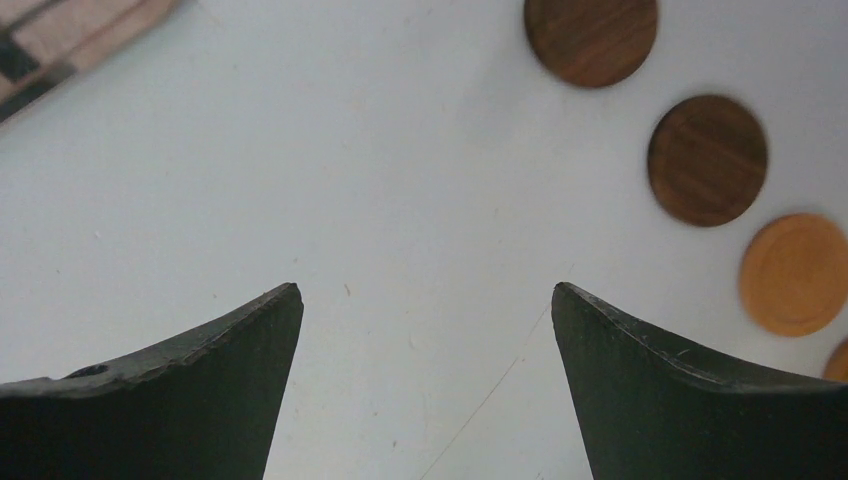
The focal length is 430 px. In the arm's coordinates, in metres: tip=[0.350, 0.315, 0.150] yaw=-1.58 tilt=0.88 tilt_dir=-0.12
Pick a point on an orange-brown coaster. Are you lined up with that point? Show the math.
Orange-brown coaster: pixel (793, 274)
Spot straight below the gripper: (400, 265)
Offset right in the image ~ 0.285 m
Offset up in the image ~ -0.008 m
Image right, in the arm's axes = (cos(yaw), sin(yaw)) = (cos(-1.58), sin(-1.58)) = (-0.009, -1.000)
Image up, in the arm's axes = (-sin(yaw), cos(yaw)) = (1.000, -0.009)
Move = offset right * image right + offset up * image up = 0.285 * (-0.009, -1.000) + (-0.008) * (1.000, -0.009) = (-0.011, -0.285) m
Target = tip + move = (0.350, 0.315) + (-0.011, -0.285) = (0.339, 0.030) m
Length of the move = sqrt((-0.011)**2 + (-0.285)**2) = 0.285 m
Lined up (within 0.02 m)? 0.285 >= 0.02, so no
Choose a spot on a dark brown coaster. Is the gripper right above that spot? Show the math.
Dark brown coaster: pixel (708, 150)
Spot straight below the gripper: (400, 265)
Offset right in the image ~ 0.209 m
Offset up in the image ~ 0.077 m
Image right, in the arm's axes = (cos(yaw), sin(yaw)) = (cos(-1.58), sin(-1.58)) = (-0.009, -1.000)
Image up, in the arm's axes = (-sin(yaw), cos(yaw)) = (1.000, -0.009)
Move = offset right * image right + offset up * image up = 0.209 * (-0.009, -1.000) + 0.077 * (1.000, -0.009) = (0.075, -0.210) m
Target = tip + move = (0.350, 0.315) + (0.075, -0.210) = (0.425, 0.105) m
Length of the move = sqrt(0.075**2 + (-0.210)**2) = 0.223 m
Lined up (within 0.02 m)? 0.223 >= 0.02, so no
